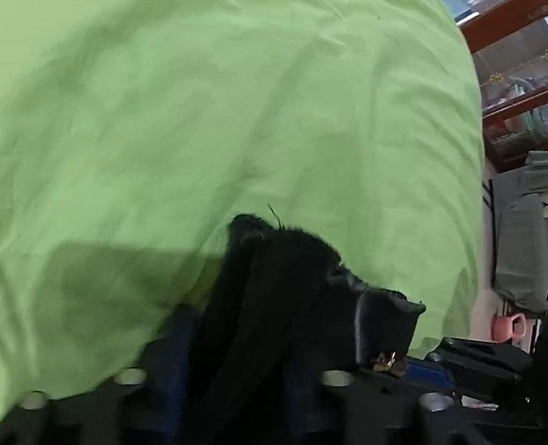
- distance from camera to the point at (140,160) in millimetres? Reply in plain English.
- From the lens, the point at (140,160) is about 109 mm away.
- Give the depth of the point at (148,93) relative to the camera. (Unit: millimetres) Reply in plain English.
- From the lens, the point at (148,93) is about 114 mm away.
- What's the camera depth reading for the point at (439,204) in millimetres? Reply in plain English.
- In camera coordinates, the point at (439,204) has a depth of 215 mm.
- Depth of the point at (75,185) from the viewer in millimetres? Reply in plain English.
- Measured from the camera, the point at (75,185) is 94 mm away.
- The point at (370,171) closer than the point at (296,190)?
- no
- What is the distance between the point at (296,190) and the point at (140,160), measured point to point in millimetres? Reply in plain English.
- The real-world distance between the point at (296,190) and the point at (140,160) is approximately 68 mm.
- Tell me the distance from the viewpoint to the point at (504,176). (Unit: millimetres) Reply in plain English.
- The distance between the lens and the point at (504,176) is 2381 mm.
